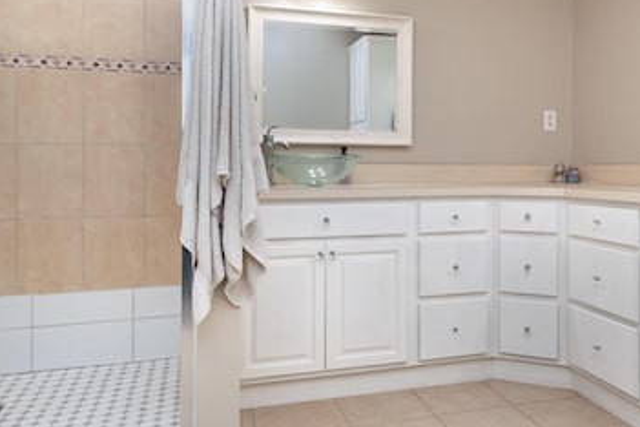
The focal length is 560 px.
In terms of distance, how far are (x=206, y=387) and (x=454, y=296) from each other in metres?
1.15

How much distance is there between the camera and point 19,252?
280cm

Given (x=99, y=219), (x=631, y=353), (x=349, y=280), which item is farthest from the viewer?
(x=99, y=219)

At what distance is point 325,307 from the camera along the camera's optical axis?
240 centimetres

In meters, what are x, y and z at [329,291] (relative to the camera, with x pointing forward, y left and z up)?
(2.39, -0.05, -0.31)

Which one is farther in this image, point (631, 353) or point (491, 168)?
point (491, 168)

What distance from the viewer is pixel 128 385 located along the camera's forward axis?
8.59 feet

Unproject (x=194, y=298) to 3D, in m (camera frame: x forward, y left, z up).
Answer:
(1.76, 0.35, -0.24)

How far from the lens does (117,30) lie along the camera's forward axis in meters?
2.75

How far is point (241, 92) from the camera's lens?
167 centimetres

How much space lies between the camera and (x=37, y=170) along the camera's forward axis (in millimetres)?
2774

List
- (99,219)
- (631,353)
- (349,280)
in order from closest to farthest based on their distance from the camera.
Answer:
1. (631,353)
2. (349,280)
3. (99,219)

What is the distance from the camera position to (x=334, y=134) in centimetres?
273

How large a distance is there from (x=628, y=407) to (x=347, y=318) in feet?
3.78

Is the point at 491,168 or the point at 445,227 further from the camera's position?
the point at 491,168

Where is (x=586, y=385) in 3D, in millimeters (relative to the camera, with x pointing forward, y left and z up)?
(2353, -1144, -735)

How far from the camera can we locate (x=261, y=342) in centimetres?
237

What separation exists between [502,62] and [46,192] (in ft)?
7.65

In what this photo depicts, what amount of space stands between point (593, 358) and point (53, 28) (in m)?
2.78

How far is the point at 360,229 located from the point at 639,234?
109cm

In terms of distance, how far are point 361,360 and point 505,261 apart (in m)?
0.76

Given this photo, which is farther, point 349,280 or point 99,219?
point 99,219

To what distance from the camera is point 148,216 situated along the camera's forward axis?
287cm
